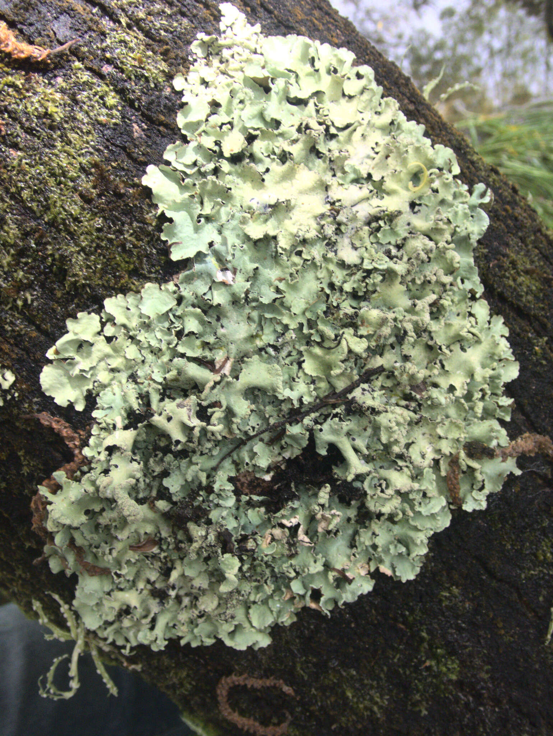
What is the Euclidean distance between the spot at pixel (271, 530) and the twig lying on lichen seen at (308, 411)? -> ~3.1 cm
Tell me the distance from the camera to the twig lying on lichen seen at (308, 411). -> ~14.3 cm
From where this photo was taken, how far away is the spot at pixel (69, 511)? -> ~14.3 cm
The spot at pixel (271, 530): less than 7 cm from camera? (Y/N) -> N
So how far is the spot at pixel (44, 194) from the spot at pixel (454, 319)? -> ~10.6 cm
